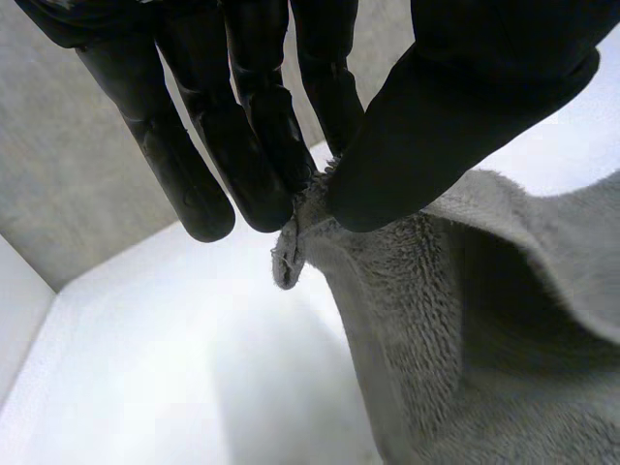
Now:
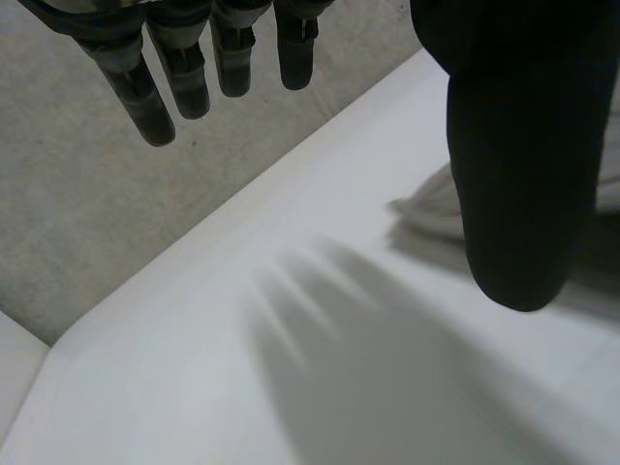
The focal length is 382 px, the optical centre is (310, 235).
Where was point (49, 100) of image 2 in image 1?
[93, 90]
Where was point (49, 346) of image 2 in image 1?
[55, 292]
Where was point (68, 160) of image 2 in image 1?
[98, 141]
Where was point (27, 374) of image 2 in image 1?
[40, 311]
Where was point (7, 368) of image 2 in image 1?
[26, 303]
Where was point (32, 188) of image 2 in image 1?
[64, 159]
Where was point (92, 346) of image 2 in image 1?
[99, 296]
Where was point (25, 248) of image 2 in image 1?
[49, 207]
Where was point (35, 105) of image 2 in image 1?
[80, 92]
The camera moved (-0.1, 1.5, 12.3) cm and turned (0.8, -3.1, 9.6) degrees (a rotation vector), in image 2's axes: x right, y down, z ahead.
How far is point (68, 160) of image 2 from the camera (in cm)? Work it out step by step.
In image 1: (98, 141)
Lens distortion: small
With the camera's turn undone = (98, 141) rotated by (-0.8, 3.1, -9.6) degrees = (113, 183)
Shift in x = 113 - 68 = 45 px
Pixels from centre = 113 - 310 = -197 px
Depth = (focal length · move right - pixels from centre · move ahead) / shift = (382 · (-0.1) - (-197) · 12.3) / 45 = (-38.2 - (-2423.1)) / 45 = 2384.9 / 45 = 53.0 cm
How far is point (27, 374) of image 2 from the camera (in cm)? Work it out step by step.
In image 1: (40, 311)
Lens distortion: small
With the camera's turn undone = (40, 311) rotated by (-0.8, 3.1, -9.6) degrees = (85, 355)
Shift in x = 85 - 27 = 58 px
Pixels from centre = 85 - 310 = -225 px
Depth = (focal length · move right - pixels from centre · move ahead) / shift = (382 · (-0.1) - (-225) · 12.3) / 58 = (-38.2 - (-2767.5)) / 58 = 2729.3 / 58 = 47.1 cm
